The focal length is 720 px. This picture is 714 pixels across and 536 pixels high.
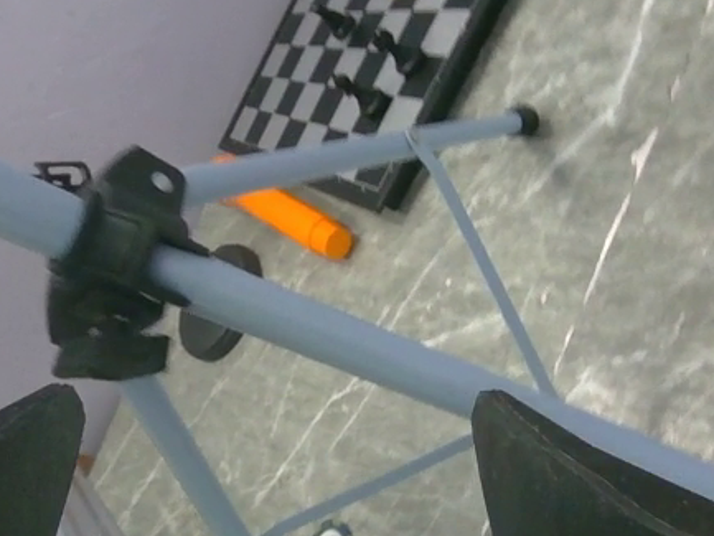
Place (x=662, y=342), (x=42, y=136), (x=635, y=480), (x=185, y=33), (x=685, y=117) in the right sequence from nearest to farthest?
(x=635, y=480)
(x=662, y=342)
(x=685, y=117)
(x=42, y=136)
(x=185, y=33)

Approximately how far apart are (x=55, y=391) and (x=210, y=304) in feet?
0.191

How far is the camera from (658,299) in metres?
0.360

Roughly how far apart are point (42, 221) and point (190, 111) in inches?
26.13

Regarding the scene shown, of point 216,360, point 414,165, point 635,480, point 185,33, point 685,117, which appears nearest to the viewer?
point 635,480

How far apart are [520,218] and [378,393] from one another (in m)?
0.145

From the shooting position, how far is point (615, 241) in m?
0.391

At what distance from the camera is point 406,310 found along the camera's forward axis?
48.9cm

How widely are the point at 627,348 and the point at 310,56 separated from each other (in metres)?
0.440

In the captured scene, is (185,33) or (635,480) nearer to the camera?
(635,480)

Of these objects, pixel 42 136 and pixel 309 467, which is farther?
pixel 42 136

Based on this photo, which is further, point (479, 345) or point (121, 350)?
point (479, 345)

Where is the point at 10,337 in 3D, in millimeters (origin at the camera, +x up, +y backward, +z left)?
(-73, -729, 369)

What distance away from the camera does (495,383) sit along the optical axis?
19.2 cm

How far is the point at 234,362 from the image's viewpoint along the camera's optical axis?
24.56 inches

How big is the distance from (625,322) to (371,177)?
231 millimetres

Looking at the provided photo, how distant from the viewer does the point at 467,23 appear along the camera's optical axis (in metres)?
0.525

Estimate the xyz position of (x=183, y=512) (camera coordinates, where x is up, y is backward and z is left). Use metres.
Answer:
(-0.210, -0.594, 0.150)

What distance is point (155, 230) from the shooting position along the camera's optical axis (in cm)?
18.3

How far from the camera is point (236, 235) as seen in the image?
2.333ft

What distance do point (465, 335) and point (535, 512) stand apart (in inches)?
13.18

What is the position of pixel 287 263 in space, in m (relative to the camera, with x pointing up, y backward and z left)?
(0.004, -0.621, 0.062)

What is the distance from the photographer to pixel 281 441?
0.533 m
